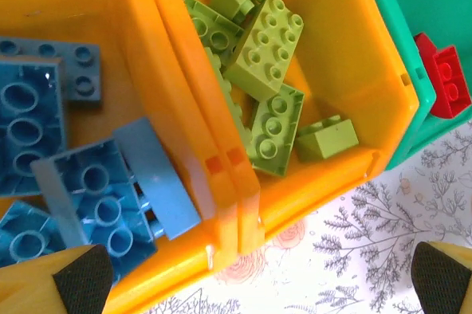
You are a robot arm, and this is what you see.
Suppose the lime green brick near (277, 114) gets packed so it sits right over the blue brick near (31, 126). In the photo, does the lime green brick near (277, 114) move left or right?
Answer: left
For a vector drawn from the lime green brick near (277, 114) to the blue brick near (31, 126) in image coordinates, does its horizontal component point right or left?
Answer: left
